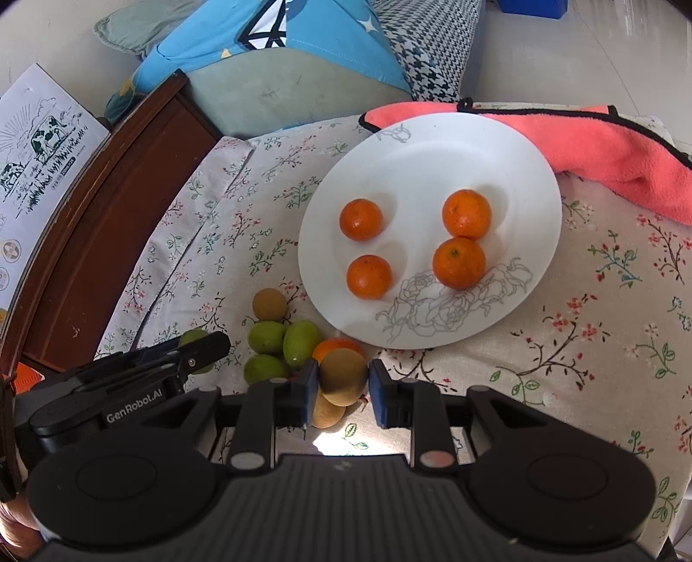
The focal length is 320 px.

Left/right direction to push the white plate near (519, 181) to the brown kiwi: left.
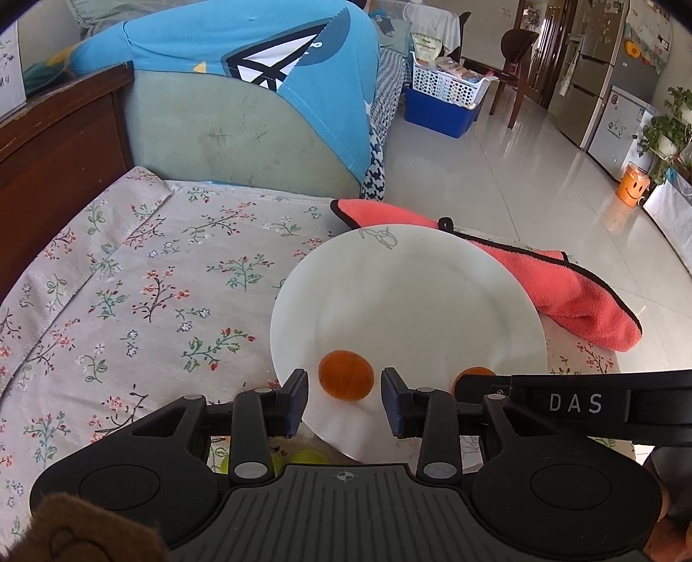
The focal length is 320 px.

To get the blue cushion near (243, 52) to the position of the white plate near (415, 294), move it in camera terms 6 inches right, 10 inches down and 0 inches forward.
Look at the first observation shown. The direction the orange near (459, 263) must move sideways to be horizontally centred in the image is left.
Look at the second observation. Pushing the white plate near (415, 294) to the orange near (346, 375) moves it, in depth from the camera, closer
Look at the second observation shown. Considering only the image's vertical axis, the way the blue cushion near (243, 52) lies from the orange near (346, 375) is up.
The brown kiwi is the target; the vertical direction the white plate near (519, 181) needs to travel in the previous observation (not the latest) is down.
